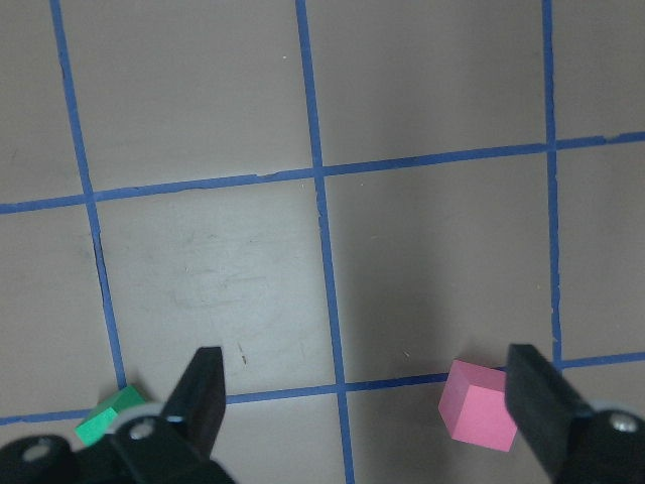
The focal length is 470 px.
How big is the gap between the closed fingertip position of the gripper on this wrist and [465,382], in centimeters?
34.4

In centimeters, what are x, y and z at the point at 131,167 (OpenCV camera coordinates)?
(-20.2, -7.3, 47.7)

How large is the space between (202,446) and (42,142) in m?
0.46

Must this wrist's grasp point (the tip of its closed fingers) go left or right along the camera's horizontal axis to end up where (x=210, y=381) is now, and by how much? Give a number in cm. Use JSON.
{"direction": "left", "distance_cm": 4.4}

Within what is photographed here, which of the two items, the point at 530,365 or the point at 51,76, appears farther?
the point at 51,76

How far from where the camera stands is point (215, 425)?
0.13 m

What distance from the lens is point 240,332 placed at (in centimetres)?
50.5

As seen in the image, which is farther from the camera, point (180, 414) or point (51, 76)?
point (51, 76)

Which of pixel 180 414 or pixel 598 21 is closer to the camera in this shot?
pixel 180 414

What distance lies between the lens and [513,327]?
0.51 metres

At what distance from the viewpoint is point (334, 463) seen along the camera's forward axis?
529mm

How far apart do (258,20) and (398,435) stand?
459 mm

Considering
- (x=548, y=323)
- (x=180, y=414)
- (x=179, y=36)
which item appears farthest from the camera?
(x=548, y=323)

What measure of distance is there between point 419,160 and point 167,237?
271 millimetres

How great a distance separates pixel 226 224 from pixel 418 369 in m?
0.26

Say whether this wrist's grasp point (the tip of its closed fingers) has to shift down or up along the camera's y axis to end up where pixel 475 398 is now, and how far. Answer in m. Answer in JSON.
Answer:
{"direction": "down", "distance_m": 0.114}

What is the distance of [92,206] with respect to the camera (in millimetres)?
483

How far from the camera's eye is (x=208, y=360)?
133 millimetres

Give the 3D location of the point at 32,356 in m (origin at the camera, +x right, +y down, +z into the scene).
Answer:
(-0.322, 0.125, 0.507)

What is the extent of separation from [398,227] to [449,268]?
0.231ft

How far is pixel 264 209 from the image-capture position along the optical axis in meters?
0.48

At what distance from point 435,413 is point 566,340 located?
163mm

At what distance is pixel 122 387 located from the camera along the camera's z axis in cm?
51.2

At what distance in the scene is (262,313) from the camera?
502 millimetres

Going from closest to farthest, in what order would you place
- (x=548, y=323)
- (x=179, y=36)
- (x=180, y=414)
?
(x=180, y=414) < (x=179, y=36) < (x=548, y=323)

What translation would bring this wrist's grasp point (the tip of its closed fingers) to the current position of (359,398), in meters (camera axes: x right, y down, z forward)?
(0.020, 0.135, 0.359)

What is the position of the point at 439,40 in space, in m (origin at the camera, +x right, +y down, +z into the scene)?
(0.107, -0.196, 0.462)
